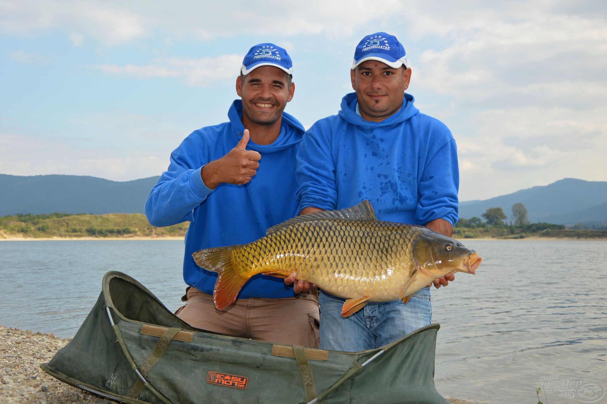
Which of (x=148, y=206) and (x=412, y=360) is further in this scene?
(x=148, y=206)

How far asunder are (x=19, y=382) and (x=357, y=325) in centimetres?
241

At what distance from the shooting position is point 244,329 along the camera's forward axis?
3744 millimetres

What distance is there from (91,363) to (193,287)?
53.8 inches

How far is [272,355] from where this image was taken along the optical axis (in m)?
2.42

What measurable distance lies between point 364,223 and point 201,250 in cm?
99

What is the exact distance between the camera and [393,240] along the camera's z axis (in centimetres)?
258

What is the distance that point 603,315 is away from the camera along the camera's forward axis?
35.2 ft

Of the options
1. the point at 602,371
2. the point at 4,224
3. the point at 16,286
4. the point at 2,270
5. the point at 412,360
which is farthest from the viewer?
the point at 4,224

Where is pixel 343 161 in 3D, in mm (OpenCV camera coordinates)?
(272, -278, 3240)

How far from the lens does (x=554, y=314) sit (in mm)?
10820

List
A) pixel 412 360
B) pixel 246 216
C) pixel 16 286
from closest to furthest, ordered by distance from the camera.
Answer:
pixel 412 360 < pixel 246 216 < pixel 16 286

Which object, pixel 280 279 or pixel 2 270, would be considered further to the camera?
pixel 2 270

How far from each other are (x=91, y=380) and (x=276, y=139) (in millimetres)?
2229

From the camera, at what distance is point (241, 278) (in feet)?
9.23

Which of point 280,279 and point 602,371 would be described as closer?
point 280,279

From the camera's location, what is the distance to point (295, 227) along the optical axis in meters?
2.64

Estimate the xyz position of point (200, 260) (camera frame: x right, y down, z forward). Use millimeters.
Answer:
(-616, 347, 2842)

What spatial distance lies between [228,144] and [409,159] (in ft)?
5.21

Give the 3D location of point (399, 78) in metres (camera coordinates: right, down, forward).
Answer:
(0.64, -0.82, 3.17)

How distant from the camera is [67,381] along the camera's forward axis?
8.68ft

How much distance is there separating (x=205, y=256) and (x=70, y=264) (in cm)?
2331

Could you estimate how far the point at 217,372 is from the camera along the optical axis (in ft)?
8.08
